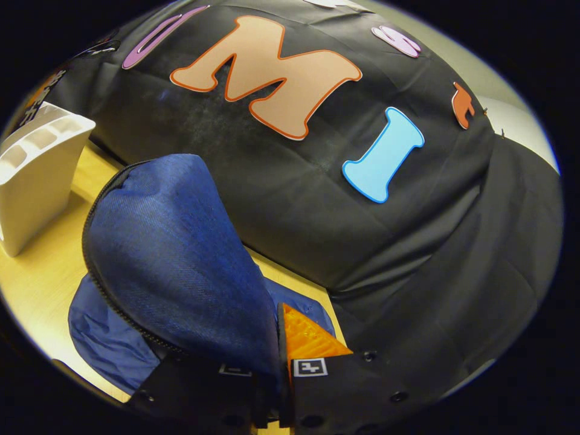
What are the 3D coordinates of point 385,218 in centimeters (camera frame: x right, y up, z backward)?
(27.5, -0.1, -51.5)

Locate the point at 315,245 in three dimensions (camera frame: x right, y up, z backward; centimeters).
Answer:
(7.0, -8.7, -52.7)

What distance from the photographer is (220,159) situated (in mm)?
408

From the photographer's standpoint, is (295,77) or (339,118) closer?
(295,77)

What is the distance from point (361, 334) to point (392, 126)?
898mm

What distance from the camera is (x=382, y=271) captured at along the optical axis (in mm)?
596

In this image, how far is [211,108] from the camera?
1.136 feet

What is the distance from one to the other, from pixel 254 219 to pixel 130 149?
0.424 m

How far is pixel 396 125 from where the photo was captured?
1.354ft

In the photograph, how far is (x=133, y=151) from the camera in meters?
0.370

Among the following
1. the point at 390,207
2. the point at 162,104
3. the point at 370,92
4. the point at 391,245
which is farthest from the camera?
the point at 391,245

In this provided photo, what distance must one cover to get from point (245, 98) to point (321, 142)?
207 mm

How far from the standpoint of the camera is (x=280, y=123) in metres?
0.386

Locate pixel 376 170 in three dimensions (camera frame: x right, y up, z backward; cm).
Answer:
(22.4, 13.9, -45.5)

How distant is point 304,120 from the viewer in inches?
15.32

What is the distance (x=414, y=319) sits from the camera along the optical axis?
1.781ft

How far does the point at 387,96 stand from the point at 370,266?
0.580 meters

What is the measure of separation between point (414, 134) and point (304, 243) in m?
0.485

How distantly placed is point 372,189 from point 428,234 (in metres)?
0.323

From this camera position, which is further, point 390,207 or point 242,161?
point 390,207

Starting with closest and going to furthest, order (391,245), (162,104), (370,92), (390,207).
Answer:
(162,104) < (370,92) < (390,207) < (391,245)

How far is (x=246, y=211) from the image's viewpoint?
469 millimetres

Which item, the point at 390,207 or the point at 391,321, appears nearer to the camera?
the point at 390,207
